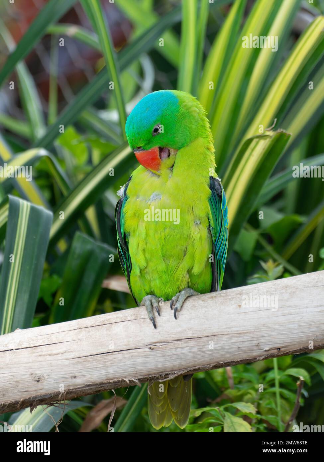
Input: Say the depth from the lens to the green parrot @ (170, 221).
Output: 49.7 cm
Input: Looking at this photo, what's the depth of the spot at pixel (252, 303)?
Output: 44.3 cm
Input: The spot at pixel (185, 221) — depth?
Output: 49.9 cm
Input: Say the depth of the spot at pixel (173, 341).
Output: 45.0 cm
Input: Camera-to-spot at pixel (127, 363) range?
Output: 44.7 cm
